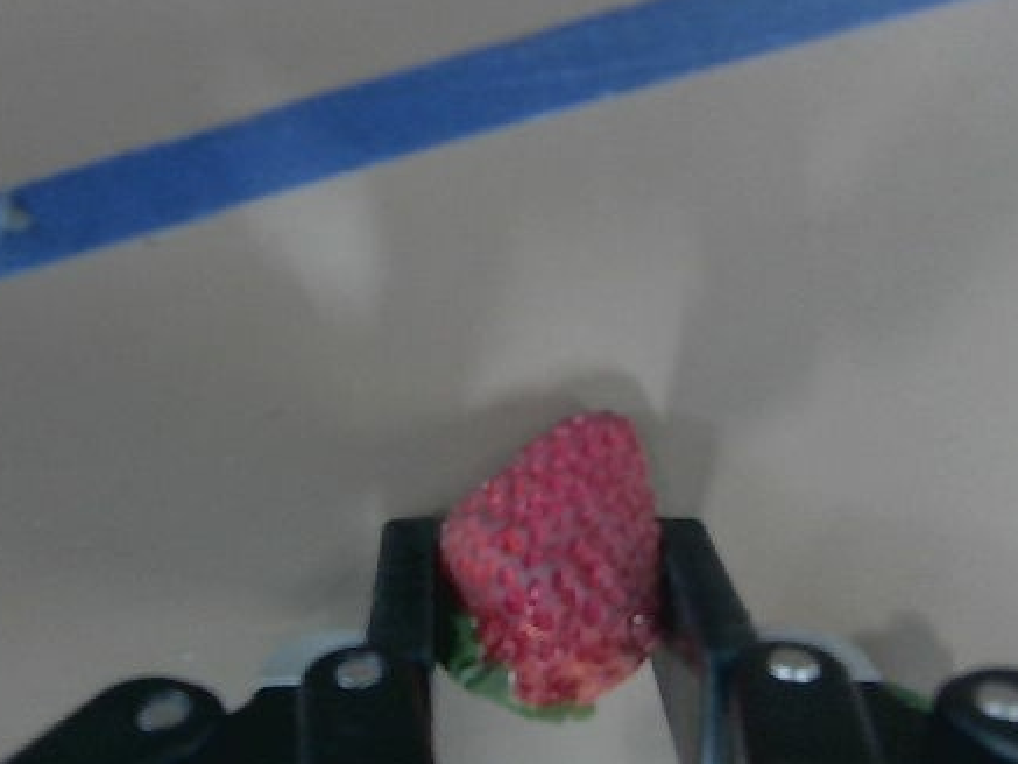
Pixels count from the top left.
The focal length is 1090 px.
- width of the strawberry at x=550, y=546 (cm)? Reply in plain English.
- To grasp the strawberry at x=550, y=546, the gripper must open about 2.8 centimetres.
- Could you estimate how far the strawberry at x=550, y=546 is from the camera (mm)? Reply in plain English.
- In camera coordinates, the strawberry at x=550, y=546 has a depth of 135 millimetres.
